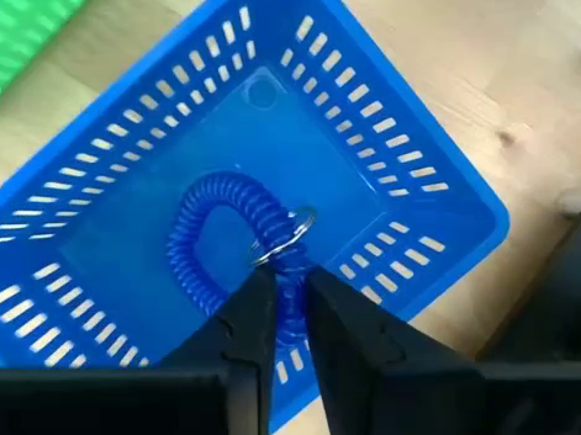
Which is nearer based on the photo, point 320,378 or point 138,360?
point 320,378

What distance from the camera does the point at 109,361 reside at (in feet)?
0.504

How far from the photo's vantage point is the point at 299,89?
0.557ft

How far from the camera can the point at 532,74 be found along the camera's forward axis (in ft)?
0.621

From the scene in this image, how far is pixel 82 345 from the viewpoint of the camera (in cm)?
14.8

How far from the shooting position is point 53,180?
12.4cm

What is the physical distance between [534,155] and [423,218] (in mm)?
74

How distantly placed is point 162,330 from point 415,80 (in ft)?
0.526

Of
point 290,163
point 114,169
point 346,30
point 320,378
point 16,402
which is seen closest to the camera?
point 16,402

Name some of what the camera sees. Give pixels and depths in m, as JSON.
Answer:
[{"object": "slotted plastic basket", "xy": [36, 242], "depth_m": 0.152}, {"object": "blue springy coil", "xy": [232, 235], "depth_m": 0.178}]

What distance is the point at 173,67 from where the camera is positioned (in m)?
0.123

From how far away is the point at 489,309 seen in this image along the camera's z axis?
0.655 feet

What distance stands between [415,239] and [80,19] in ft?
0.542

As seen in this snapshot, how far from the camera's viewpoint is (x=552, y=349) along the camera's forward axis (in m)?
0.176

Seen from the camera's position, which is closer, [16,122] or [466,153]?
[16,122]

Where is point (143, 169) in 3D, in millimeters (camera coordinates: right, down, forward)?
(-64, -21, 169)

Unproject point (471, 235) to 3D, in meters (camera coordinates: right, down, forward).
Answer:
(0.059, 0.006, 0.136)

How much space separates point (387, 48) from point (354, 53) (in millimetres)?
65
